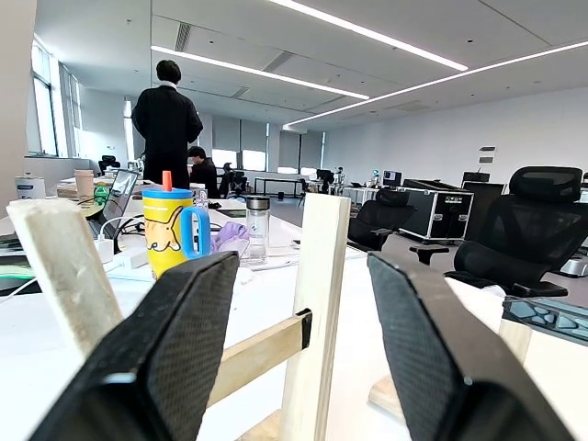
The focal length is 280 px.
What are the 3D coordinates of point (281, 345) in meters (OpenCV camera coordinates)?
(-0.013, 0.073, 0.192)

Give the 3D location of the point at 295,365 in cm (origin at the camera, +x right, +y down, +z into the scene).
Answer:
(-0.4, 9.9, 22.0)

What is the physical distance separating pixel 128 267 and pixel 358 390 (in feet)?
1.71

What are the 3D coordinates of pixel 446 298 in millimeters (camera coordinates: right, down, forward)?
(35, 14, 66)

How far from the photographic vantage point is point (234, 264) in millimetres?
98

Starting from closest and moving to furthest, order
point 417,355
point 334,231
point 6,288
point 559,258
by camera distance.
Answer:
point 417,355, point 334,231, point 6,288, point 559,258

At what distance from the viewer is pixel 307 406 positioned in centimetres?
21.4

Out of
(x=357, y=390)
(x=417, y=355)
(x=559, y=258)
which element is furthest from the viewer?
(x=559, y=258)

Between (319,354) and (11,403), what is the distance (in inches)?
12.89

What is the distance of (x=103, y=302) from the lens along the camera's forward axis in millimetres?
104

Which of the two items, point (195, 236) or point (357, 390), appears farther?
point (195, 236)

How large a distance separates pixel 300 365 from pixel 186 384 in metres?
0.17

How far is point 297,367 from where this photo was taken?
21.9cm

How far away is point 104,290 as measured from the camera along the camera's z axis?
0.10m

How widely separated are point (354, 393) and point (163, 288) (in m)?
0.33

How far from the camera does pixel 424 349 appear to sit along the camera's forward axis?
6.1 centimetres

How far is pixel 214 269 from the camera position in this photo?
3.19 inches

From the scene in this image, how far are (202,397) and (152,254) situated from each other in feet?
1.66

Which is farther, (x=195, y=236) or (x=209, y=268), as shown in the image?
(x=195, y=236)

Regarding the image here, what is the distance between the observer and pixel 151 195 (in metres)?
0.49

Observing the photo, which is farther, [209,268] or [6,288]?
[6,288]

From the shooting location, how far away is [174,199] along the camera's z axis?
0.49 metres
